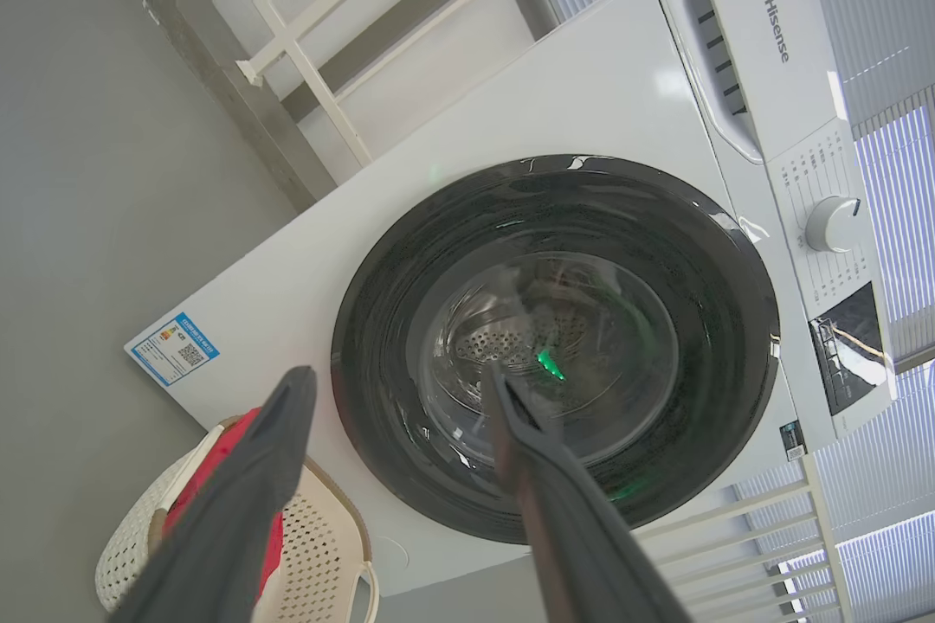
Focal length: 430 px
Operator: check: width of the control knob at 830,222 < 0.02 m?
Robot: no
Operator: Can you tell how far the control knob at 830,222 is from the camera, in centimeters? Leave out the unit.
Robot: 37.9
